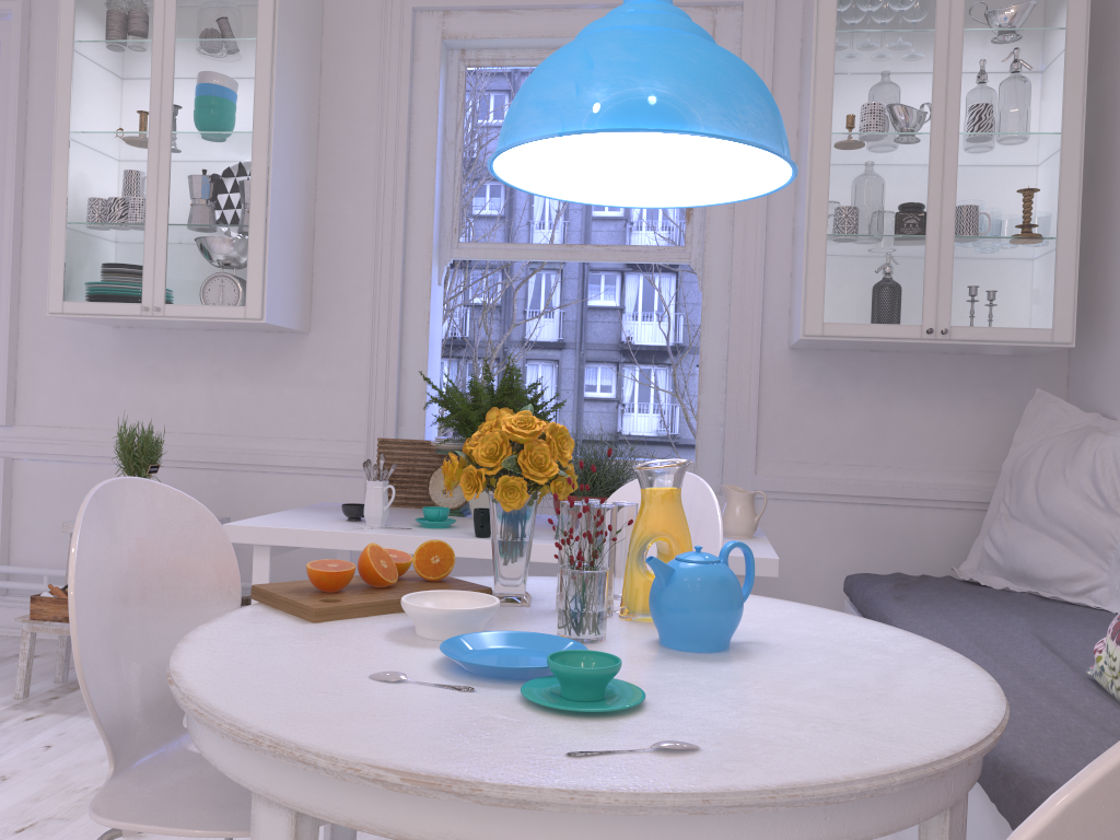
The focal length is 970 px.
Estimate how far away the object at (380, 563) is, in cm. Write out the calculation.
Edge pixels: (307, 572), (453, 557)
Physical size ≈ 25.7 cm
Size in pixels = √((453 - 307)² + (572 - 557)²) = 147 px
Depth = focal length × physical size / size in pixels = 970 × 25.7 / 147 = 169.6 cm
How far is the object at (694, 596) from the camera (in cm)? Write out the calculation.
Edge pixels: (699, 545), (699, 652)
Physical size ≈ 16.0 cm
Size in pixels = 652 - 545 = 107 px
Depth = focal length × physical size / size in pixels = 970 × 16.0 / 107 = 145.0 cm
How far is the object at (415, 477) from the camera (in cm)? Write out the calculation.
Edge pixels: (378, 451), (444, 452)
Physical size ≈ 22.9 cm
Size in pixels = √((444 - 378)² + (452 - 451)²) = 66 px
Depth = focal length × physical size / size in pixels = 970 × 22.9 / 66 = 336.6 cm
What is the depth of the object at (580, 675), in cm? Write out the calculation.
Edge pixels: (547, 661), (621, 661)
Physical size ≈ 8.8 cm
Size in pixels = 621 - 547 = 74 px
Depth = focal length × physical size / size in pixels = 970 × 8.8 / 74 = 115.4 cm
